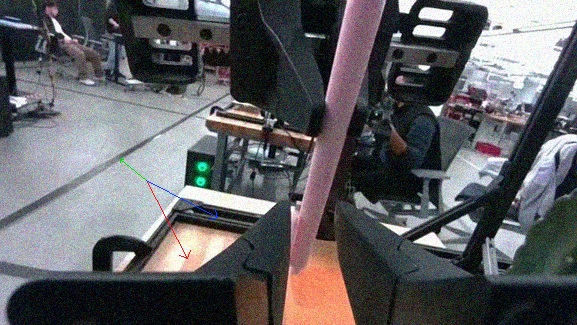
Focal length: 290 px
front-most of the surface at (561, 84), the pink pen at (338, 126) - the pink pen at (338, 126)
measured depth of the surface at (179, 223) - 69 cm
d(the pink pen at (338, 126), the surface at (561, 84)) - 70 cm
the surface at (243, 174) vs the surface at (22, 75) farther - the surface at (22, 75)
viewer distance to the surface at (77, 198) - 217 cm
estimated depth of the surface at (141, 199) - 233 cm
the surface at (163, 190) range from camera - 252 cm
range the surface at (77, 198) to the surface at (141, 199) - 44 cm
